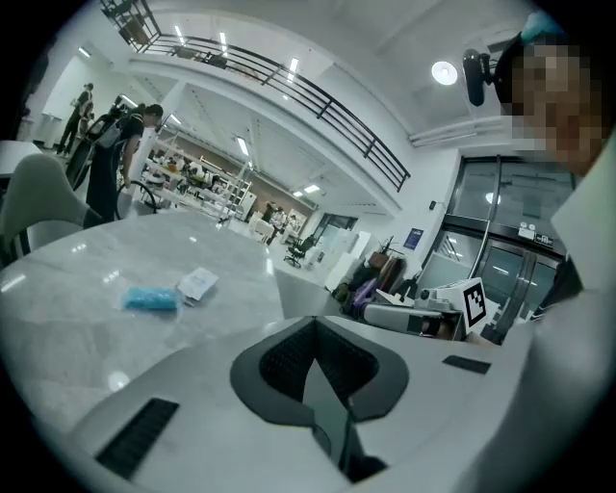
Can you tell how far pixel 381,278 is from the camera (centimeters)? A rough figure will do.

244

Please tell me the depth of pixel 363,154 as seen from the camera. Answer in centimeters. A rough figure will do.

276

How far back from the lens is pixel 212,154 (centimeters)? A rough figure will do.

480

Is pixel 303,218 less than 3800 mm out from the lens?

Nope

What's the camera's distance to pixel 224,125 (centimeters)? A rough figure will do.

304

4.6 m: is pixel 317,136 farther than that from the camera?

Nope

